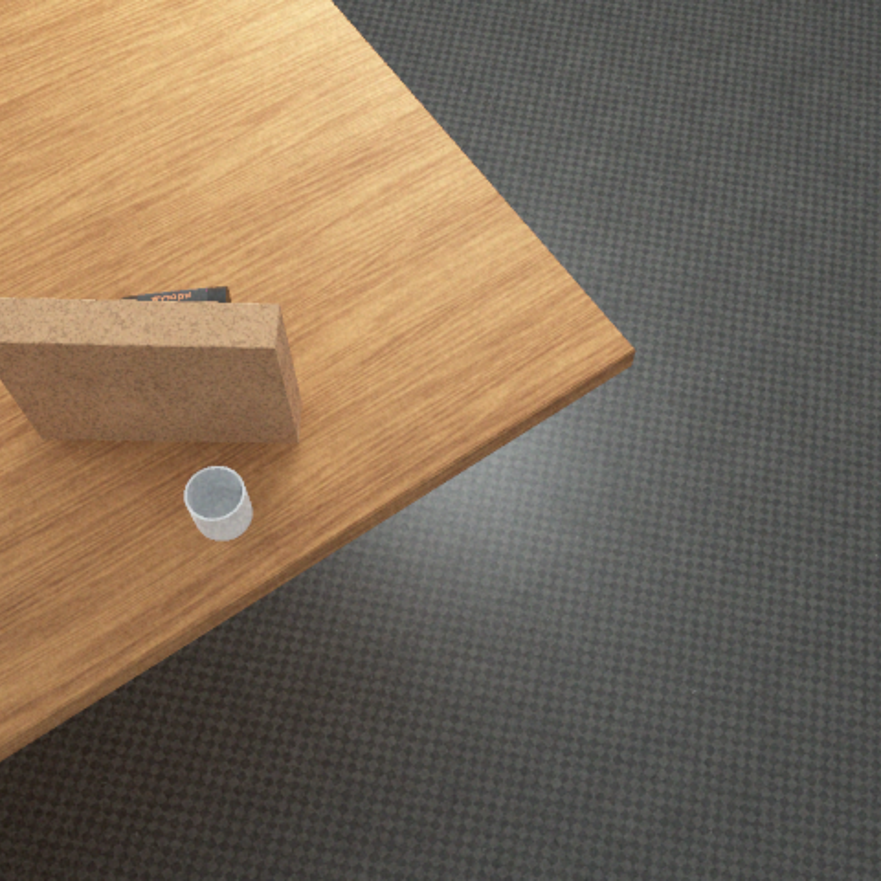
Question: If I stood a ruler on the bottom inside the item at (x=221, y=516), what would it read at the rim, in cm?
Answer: 3.7 cm.

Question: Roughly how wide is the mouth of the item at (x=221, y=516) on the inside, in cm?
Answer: 4.1 cm.

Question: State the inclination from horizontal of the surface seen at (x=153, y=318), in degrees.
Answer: 0°.

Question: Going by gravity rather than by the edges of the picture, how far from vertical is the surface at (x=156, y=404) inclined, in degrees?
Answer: 0°.

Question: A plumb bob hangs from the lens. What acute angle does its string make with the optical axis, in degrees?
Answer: 26°.

